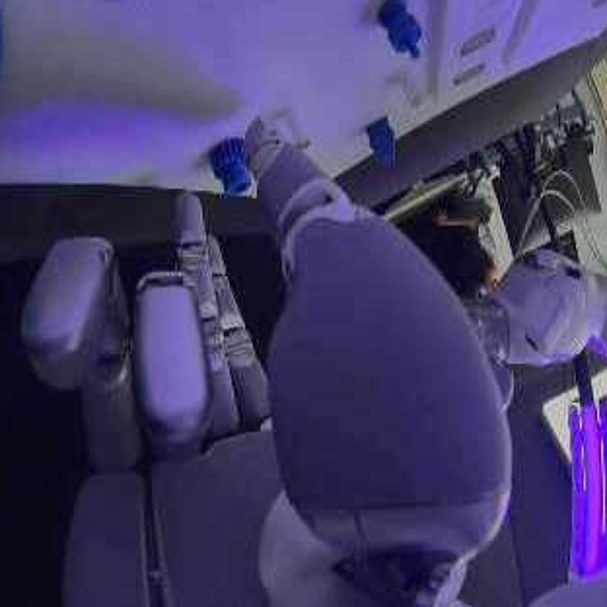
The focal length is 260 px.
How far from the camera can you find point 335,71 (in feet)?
0.362

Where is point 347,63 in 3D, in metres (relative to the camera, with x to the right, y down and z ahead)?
(0.023, -0.095, 0.108)

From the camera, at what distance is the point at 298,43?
3.38 inches

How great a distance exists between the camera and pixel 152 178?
0.411 ft

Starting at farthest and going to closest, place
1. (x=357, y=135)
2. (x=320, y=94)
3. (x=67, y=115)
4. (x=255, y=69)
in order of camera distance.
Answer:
(x=357, y=135) → (x=320, y=94) → (x=255, y=69) → (x=67, y=115)

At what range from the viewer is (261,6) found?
6.4 centimetres

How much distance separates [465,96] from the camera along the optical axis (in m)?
0.190

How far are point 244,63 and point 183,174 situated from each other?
7.4cm

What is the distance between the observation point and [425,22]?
0.300ft

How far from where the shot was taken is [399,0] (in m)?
0.076

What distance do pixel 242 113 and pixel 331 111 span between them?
0.203 ft

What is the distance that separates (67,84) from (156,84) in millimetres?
33

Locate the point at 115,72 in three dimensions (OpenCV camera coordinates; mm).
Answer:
(-61, -60, 59)

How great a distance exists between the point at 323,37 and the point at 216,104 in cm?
5.3

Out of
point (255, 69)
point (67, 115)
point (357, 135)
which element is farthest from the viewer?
point (357, 135)

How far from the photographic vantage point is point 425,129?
0.240 m

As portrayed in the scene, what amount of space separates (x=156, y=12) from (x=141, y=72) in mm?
21

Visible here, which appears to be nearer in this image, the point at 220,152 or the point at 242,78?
the point at 242,78

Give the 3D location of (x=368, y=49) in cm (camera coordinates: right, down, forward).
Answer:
(3.4, -9.8, 10.3)

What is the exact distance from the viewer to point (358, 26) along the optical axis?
86mm

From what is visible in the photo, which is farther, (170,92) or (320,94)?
(320,94)

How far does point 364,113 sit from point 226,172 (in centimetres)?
10.4
